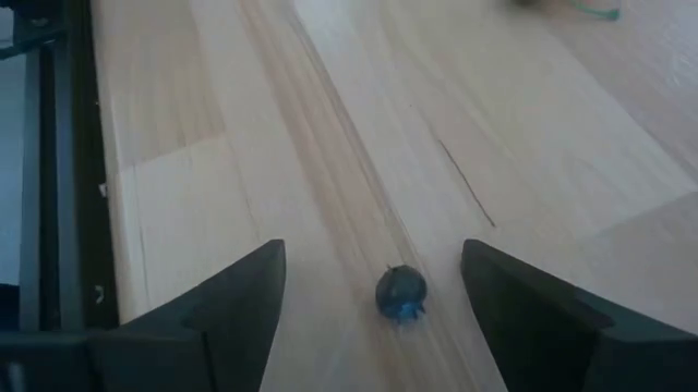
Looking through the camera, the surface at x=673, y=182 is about 112 millimetres away.
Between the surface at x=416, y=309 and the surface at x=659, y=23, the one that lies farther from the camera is the surface at x=659, y=23.
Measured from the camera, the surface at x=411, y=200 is 117 millimetres away.
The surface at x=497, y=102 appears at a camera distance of 129 millimetres.
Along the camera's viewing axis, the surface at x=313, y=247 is 114 millimetres out.
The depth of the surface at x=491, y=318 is 95 millimetres.
